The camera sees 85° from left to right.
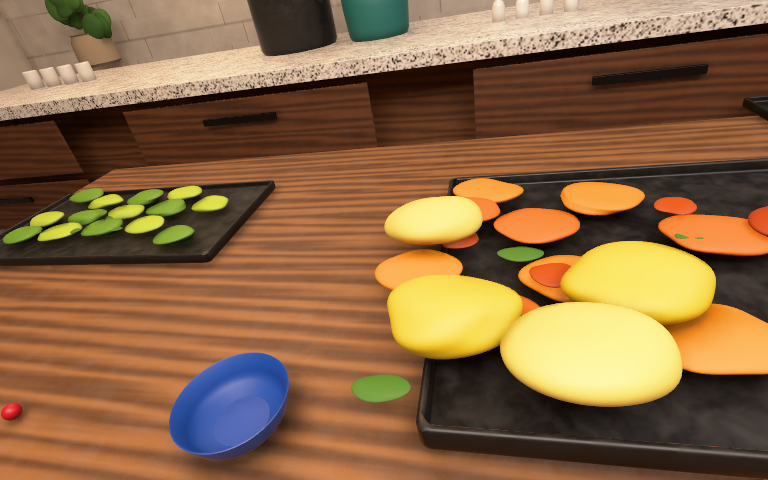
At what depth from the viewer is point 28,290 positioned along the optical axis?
1.139 meters

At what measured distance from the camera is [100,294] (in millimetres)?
1066

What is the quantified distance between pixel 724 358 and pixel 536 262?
31.1cm

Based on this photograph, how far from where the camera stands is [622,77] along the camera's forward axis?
1.500m

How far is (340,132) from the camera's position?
1844mm

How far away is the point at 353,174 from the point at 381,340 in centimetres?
80.8

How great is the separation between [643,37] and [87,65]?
2775 millimetres

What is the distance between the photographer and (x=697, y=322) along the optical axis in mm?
616

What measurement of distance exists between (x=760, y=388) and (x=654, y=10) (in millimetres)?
1441

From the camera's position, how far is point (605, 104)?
1.585 meters

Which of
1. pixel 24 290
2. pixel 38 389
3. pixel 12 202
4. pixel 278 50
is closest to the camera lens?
pixel 38 389

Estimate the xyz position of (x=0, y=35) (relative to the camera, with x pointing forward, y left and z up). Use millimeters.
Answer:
(3552, 3220, 1717)

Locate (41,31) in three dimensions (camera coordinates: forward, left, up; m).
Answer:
(3.585, 2.903, 1.767)

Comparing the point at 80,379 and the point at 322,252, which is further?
the point at 322,252

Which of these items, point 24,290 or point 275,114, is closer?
point 24,290

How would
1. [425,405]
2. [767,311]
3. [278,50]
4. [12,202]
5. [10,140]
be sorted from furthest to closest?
[12,202], [10,140], [278,50], [767,311], [425,405]

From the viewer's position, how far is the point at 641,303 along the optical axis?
597mm

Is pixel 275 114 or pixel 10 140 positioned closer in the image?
pixel 275 114

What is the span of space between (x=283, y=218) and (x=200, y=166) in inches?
30.09

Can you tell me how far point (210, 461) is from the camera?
2.057ft

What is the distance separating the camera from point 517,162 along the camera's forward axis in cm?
134.1

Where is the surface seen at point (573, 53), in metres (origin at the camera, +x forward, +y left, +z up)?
(1.693, -0.758, 0.746)

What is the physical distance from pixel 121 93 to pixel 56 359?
1442 mm
